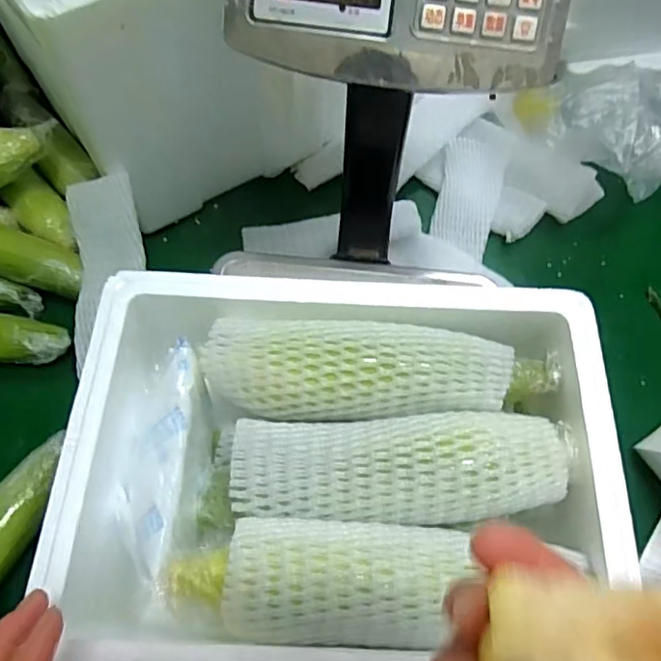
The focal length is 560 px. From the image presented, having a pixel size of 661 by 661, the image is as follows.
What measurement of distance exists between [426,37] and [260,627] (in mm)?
400

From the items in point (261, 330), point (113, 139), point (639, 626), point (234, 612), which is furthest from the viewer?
point (113, 139)

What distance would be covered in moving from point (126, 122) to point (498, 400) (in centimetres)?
44.6

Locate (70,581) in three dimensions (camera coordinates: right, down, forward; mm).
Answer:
(-146, 141, 314)

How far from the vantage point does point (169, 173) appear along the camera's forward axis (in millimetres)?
645

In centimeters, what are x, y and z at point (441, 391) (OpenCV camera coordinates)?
(7.4, 4.0, 37.0)

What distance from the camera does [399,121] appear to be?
0.536 metres

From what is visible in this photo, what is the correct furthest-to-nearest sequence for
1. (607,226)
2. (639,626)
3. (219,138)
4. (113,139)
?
1. (607,226)
2. (219,138)
3. (113,139)
4. (639,626)

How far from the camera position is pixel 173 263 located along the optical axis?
68.3cm

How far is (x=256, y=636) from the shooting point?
307 mm

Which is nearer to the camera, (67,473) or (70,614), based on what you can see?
(70,614)

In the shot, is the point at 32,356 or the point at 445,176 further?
the point at 445,176

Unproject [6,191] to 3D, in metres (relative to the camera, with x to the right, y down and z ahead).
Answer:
(-0.391, -0.167, 0.691)

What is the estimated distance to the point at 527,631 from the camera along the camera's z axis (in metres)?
0.125

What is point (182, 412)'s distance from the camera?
37.2 cm

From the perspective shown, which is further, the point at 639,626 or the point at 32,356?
the point at 32,356

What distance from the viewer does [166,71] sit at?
0.554 metres

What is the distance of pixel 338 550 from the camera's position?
312 millimetres

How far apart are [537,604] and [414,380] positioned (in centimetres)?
24.5

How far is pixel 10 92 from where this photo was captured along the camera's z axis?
0.783 meters

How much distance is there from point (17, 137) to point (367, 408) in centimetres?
51.5

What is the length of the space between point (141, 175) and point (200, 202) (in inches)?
3.87

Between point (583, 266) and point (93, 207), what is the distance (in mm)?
584
